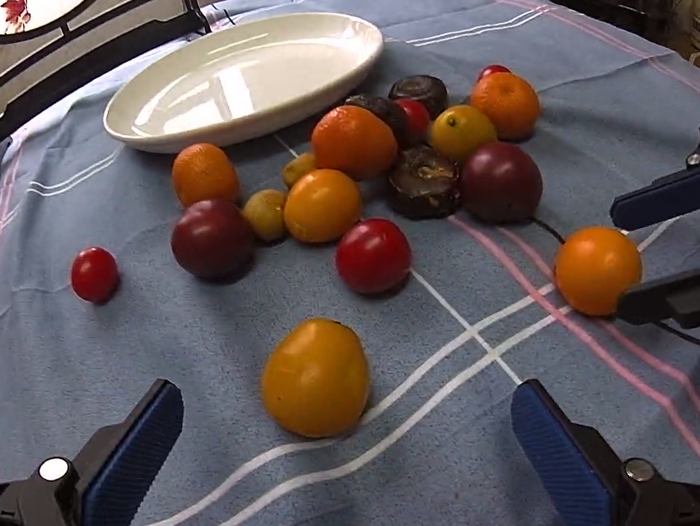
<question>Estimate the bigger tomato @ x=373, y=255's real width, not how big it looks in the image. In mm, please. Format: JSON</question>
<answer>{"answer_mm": 31}</answer>
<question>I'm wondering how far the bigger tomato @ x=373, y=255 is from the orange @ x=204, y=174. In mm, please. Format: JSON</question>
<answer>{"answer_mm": 110}</answer>
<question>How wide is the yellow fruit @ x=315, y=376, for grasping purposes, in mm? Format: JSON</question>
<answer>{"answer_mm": 36}</answer>
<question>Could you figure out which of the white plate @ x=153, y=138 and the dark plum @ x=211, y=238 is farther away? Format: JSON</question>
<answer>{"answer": "white plate"}</answer>
